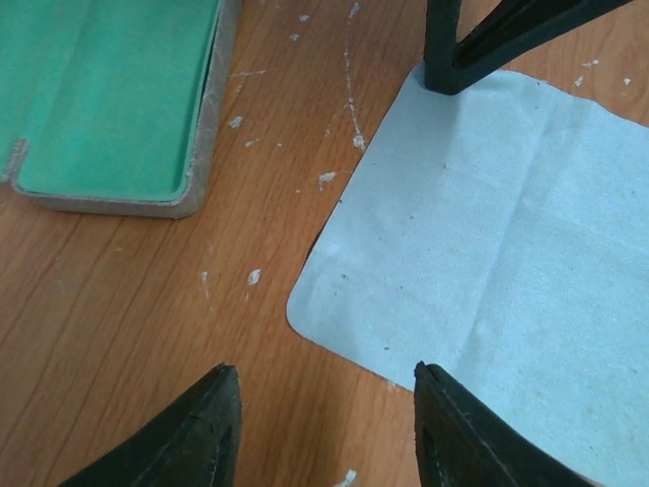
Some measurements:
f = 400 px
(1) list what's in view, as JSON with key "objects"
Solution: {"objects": ["pale blue-grey cloth", "green tray with a grey rim", "wood-grain surface", "black gripper fingers", "black object resting on the cloth"]}
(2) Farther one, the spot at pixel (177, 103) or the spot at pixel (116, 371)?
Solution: The spot at pixel (177, 103) lies farther out.
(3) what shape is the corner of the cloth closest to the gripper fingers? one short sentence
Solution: That corner of the cloth is rounded.
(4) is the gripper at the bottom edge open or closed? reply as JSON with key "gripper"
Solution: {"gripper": "open"}
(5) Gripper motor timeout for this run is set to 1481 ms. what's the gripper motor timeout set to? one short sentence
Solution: The gripper motor timeout is 1481 ms.
